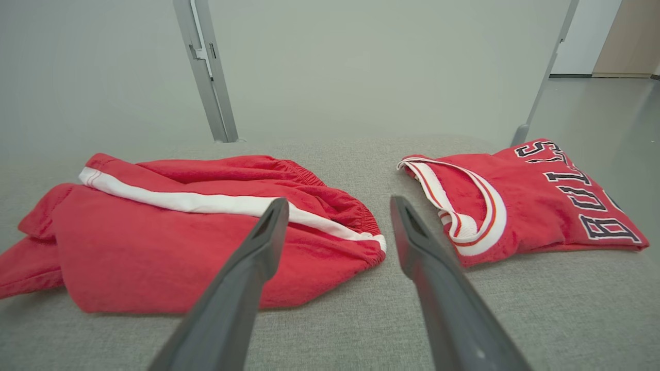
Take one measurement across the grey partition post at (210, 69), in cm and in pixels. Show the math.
Real span ≈ 7.7 cm
Endpoints: (193, 73), (221, 67)
Apparent span = √((221 - 193)² + (73 - 67)²) = 29 px
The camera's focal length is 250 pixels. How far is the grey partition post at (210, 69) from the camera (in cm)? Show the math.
Depth = focal length · real span / apparent span = 250 · 7.7 / 29 = 66.4 cm
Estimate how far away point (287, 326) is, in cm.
17.7
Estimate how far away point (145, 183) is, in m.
0.248
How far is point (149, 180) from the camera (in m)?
0.253
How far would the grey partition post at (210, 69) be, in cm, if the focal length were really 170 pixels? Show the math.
Depth = focal length · real span / apparent span = 170 · 7.7 / 29 = 45.1 cm
